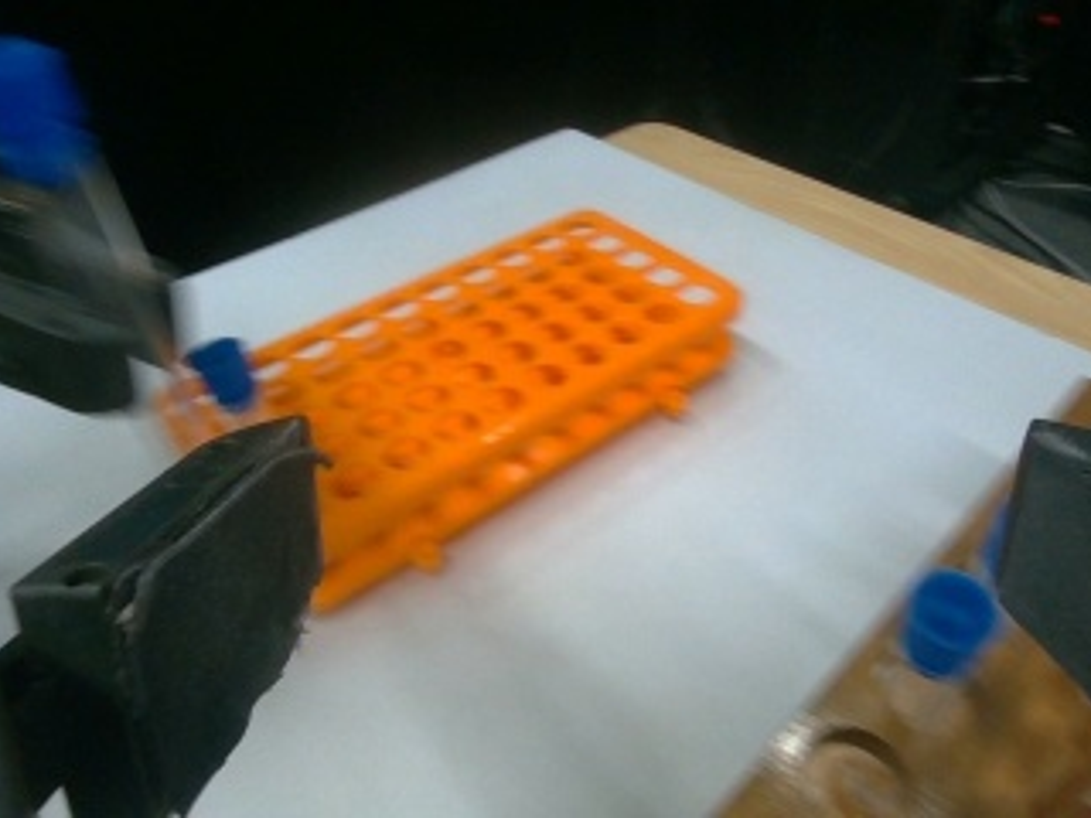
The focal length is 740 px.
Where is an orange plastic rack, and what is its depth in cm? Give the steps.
Location: (475, 376)
Edge pixels: (334, 465), (735, 291)
Size in pixels = sqrt((735 - 334)^2 + (465 - 291)^2) = 437 px
Physical size ≈ 19.6 cm
Depth = focal length * physical size / size in pixels = 740 * 19.6 / 437 = 33.2 cm
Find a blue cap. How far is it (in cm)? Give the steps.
Location: (952, 615)
Edge pixels: (917, 670), (974, 580)
Size in pixels = sqrt((974 - 917)^2 + (670 - 580)^2) = 107 px
Physical size ≈ 2.1 cm
Depth = focal length * physical size / size in pixels = 740 * 2.1 / 107 = 14.5 cm
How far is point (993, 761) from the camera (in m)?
0.157
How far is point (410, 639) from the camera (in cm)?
28.1
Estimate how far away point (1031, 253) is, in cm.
158.7
